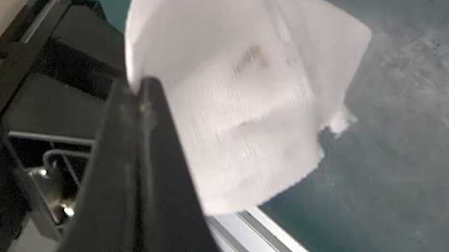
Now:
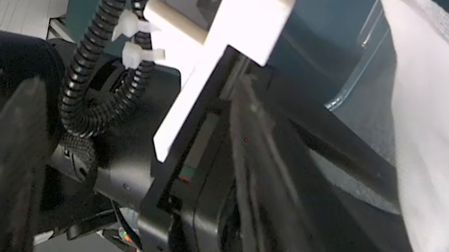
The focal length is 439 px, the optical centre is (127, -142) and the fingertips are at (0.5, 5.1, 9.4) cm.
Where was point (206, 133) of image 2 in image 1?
out of view
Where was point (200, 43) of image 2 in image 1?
out of view
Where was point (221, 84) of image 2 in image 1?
[24, 29]
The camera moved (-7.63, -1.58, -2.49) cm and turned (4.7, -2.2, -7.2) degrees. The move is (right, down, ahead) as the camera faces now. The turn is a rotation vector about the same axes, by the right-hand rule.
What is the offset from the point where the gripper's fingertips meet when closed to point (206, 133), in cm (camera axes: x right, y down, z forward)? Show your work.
In image 1: out of view, so can't triangulate
Depth ≈ 16.4 cm
Right of the camera ≈ 2.9 cm
Down from the camera ≈ 9.6 cm
From the fingertips = (right, down, depth) − fingertips = (2.9, 9.6, 16.4) − (0.5, 5.1, 9.4) = (2.4, 4.5, 7.0) cm
Would the fingertips close on that exact spot? no
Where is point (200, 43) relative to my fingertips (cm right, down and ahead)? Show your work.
In image 1: out of view, so can't triangulate
Depth ≈ 15.0 cm
Right of the camera ≈ 2.5 cm
Down from the camera ≈ 5.9 cm
From the fingertips = (right, down, depth) − fingertips = (2.5, 5.9, 15.0) − (0.5, 5.1, 9.4) = (2.0, 0.8, 5.6) cm
Would the fingertips close on that exact spot? no
